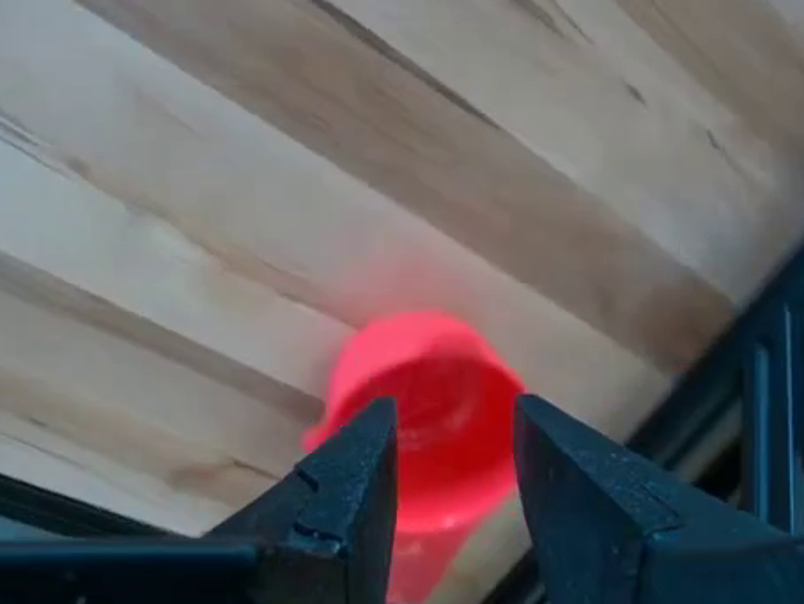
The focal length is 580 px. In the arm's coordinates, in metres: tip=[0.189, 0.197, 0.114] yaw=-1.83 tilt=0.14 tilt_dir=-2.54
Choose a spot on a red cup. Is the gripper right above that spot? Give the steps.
Red cup: at (450, 397)
Going straight down, the gripper lands at: (400, 224)
Error right in the image ≈ 0.017 m
Error up in the image ≈ -0.060 m
Image right, in the arm's axes = (cos(yaw), sin(yaw)) = (cos(-1.83), sin(-1.83)) = (-0.256, -0.967)
Image up, in the arm's axes = (-sin(yaw), cos(yaw)) = (0.967, -0.256)
Move = error right × image right + error up × image up = 0.017 × (-0.256, -0.967) + (-0.060) × (0.967, -0.256) = (-0.062, -0.001) m
Goal = tip + move = (0.189, 0.197) + (-0.062, -0.001) = (0.127, 0.196) m
Distance to move = √((-0.062)² + (-0.001)²) = 0.062 m
Lined up (within 0.02 m)? 0.062 ≥ 0.02, so no
